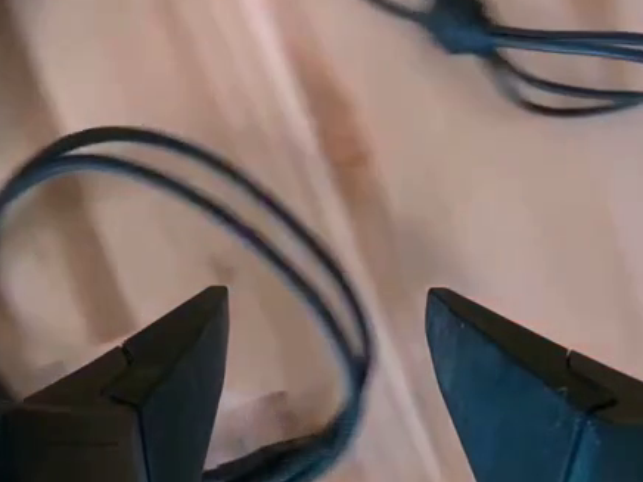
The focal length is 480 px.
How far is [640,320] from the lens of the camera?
18.5cm

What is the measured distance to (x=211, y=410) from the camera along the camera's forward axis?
0.308 feet

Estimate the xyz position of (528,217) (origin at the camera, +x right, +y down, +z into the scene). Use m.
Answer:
(0.076, -0.009, 0.181)

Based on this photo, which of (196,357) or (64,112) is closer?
(196,357)

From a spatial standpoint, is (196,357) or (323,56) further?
(323,56)

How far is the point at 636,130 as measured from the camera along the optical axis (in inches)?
7.09

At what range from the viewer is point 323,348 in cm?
18.2

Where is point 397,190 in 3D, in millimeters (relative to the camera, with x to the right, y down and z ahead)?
(28, -19, 179)

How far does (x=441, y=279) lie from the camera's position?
0.596 ft

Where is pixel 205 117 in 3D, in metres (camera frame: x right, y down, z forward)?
(-0.043, -0.046, 0.175)

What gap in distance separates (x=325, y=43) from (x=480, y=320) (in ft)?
0.407

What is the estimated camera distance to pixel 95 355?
0.180m

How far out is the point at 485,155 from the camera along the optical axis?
17.9cm

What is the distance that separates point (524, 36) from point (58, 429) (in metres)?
0.155

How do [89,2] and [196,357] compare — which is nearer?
[196,357]

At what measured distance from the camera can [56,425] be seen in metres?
0.039

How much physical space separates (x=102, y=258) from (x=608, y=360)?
0.195 metres

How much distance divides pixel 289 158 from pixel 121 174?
0.064 meters

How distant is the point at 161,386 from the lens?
0.208ft

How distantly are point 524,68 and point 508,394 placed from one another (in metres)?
0.140
